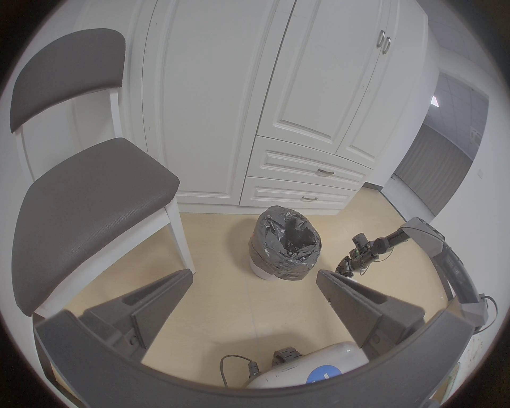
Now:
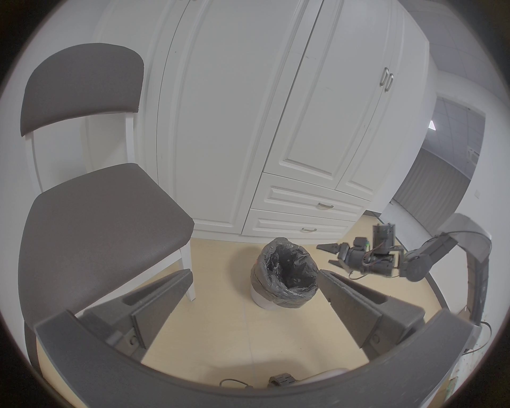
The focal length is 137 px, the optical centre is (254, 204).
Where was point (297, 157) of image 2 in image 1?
[292, 118]
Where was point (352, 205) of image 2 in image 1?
[353, 173]
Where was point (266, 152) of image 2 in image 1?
[258, 113]
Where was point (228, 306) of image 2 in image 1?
[228, 279]
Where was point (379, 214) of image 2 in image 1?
[381, 188]
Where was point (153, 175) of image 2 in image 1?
[143, 150]
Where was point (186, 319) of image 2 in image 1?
[187, 294]
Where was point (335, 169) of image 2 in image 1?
[334, 132]
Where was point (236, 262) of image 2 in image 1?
[235, 233]
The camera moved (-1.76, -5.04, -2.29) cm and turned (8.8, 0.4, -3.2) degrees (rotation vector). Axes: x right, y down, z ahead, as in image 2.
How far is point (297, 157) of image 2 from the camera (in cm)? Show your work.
Same point in image 1: (292, 118)
Lens distortion: too large to triangulate
Depth ~ 50.6 cm
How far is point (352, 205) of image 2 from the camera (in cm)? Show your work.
Same point in image 1: (353, 173)
Lens distortion: too large to triangulate
Depth ~ 73.6 cm
